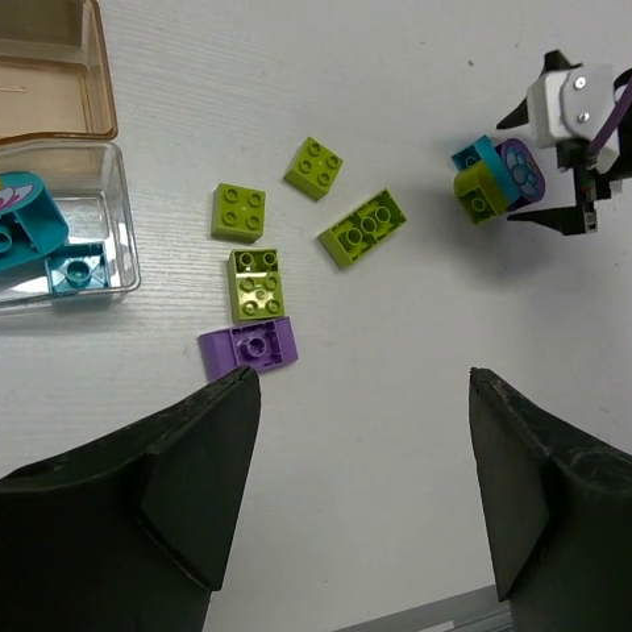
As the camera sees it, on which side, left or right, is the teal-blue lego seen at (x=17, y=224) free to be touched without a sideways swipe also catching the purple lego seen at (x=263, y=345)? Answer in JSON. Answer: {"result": "left"}
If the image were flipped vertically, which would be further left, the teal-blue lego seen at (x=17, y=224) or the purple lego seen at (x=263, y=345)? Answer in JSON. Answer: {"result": "the teal-blue lego"}
